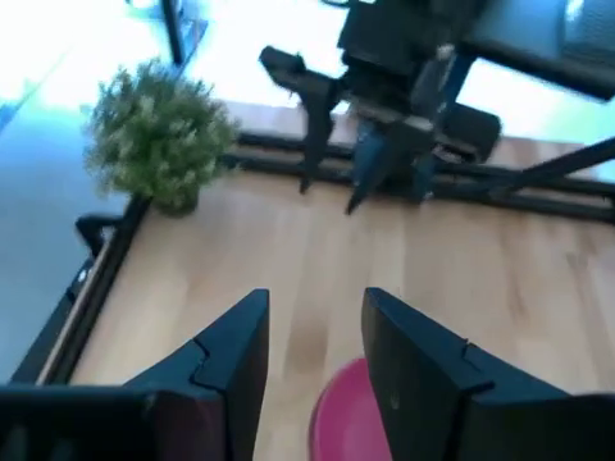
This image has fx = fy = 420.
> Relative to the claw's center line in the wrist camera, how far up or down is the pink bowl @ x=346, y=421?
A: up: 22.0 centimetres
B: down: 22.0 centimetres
B: down: 22.0 centimetres
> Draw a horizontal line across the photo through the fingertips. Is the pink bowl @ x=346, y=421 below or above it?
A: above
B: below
B: below
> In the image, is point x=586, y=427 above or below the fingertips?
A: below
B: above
A: below
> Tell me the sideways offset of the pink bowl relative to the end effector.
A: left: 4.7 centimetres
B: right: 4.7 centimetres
B: right: 4.7 centimetres
